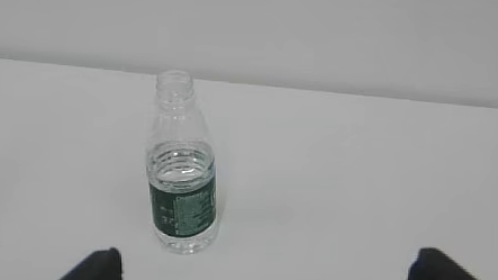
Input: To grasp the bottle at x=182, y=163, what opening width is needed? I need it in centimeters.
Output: Somewhere near 5.8 centimeters.
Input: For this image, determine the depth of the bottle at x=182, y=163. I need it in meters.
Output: Its depth is about 0.462 meters.
